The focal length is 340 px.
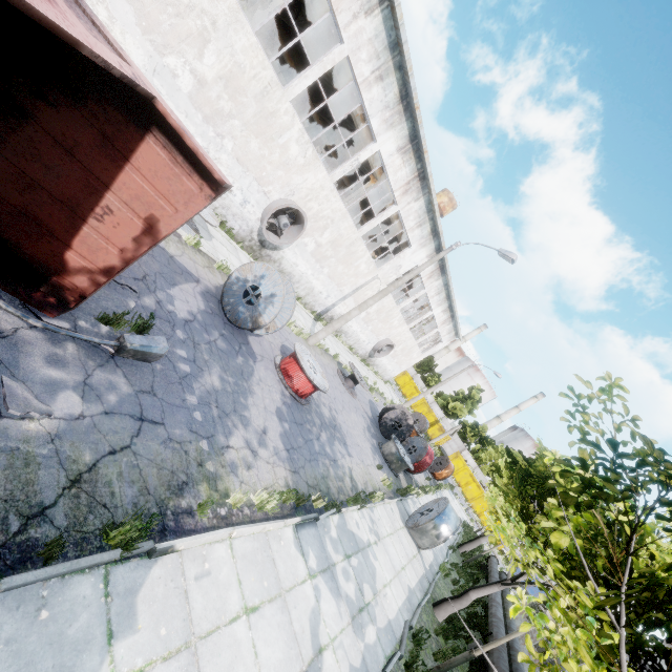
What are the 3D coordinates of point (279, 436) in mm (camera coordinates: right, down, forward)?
(-1458, 2602, 8719)

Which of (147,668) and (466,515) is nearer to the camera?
(147,668)

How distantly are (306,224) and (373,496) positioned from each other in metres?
12.3

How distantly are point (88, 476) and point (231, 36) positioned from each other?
12.7 meters

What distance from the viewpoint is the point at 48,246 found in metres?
4.38

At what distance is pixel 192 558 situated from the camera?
451 cm

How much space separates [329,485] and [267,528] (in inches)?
150

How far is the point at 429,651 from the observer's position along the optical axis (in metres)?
9.17

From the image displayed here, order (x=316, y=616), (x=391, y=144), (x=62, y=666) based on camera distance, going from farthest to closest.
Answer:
1. (x=391, y=144)
2. (x=316, y=616)
3. (x=62, y=666)

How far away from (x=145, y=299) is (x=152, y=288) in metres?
0.60

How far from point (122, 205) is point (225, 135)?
10094 mm

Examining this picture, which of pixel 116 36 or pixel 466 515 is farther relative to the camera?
pixel 466 515

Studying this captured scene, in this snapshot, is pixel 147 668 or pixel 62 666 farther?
pixel 147 668

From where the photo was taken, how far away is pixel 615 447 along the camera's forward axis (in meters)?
2.53

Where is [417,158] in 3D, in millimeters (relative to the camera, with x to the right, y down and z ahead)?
(4083, -8930, 16859)

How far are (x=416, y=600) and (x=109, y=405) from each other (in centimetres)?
1076

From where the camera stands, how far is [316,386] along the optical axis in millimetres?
11047

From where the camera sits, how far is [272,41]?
25.6 m

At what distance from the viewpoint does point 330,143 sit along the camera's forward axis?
100 feet

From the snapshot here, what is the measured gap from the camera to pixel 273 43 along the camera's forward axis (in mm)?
25719

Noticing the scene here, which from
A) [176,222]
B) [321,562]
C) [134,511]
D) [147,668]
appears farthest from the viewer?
[321,562]

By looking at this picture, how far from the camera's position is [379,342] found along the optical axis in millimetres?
30562

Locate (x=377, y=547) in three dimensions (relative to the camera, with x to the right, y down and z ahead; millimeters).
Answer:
(1247, 6361, 10102)
